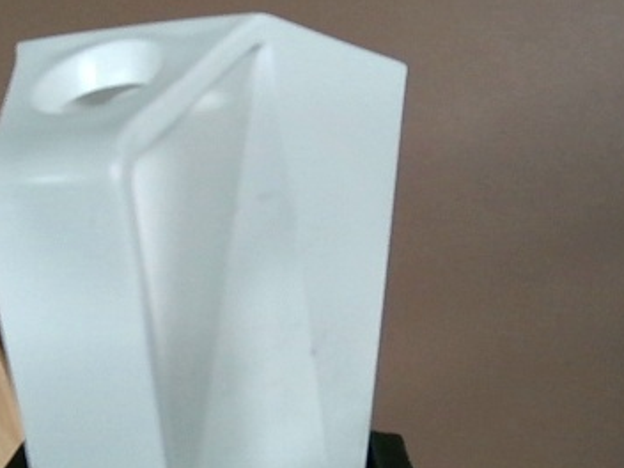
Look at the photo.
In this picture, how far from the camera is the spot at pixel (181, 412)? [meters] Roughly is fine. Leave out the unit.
0.10
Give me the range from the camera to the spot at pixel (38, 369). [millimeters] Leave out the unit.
95
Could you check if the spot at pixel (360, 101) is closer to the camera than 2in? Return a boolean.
False
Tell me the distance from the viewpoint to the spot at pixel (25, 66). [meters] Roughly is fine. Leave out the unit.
0.11
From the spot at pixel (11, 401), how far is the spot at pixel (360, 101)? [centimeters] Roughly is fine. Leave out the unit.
50
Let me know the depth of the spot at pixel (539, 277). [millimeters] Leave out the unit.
579
